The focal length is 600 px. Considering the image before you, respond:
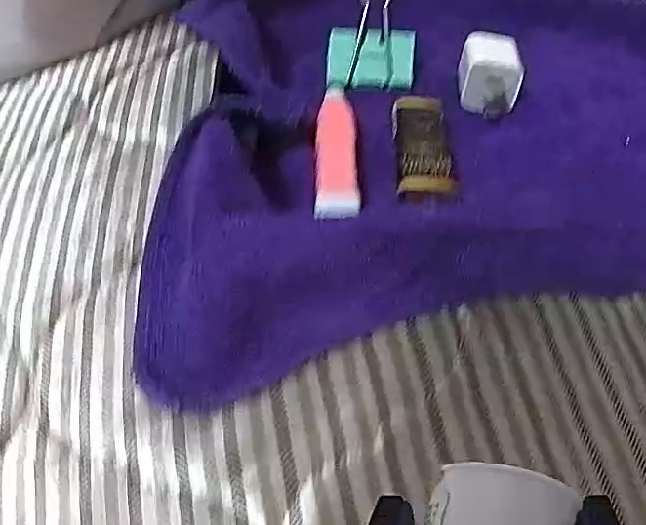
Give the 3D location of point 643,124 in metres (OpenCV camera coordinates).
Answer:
(0.166, -0.080, 0.284)

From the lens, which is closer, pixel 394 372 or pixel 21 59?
pixel 394 372

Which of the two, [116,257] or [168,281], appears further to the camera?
[116,257]

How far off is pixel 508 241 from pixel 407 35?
0.14 m

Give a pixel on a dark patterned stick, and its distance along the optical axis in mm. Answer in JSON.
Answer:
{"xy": [424, 146], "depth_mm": 239}

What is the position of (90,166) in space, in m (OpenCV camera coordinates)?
(-0.107, -0.045, 0.256)

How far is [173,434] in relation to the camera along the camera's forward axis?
17.3 centimetres

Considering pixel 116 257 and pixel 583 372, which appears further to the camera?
pixel 116 257

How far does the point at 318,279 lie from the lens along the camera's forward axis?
18.1cm

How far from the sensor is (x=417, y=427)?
174 mm

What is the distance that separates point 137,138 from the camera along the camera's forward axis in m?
0.27

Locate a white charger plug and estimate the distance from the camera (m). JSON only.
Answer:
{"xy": [491, 72], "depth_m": 0.262}

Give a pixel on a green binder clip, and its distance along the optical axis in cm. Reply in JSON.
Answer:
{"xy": [372, 57], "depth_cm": 28.1}

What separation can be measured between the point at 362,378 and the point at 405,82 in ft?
0.52

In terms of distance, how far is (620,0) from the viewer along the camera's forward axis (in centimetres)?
32.7

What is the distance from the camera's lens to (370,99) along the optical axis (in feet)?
0.91

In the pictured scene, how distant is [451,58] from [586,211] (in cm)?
15.3

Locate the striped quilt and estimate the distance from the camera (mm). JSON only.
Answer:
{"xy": [13, 366], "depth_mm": 189}

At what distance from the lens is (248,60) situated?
0.812ft

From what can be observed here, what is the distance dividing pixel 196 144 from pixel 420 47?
0.537ft

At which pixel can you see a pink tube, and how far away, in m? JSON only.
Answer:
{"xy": [338, 157], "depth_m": 0.231}

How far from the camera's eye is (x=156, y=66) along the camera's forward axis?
311mm
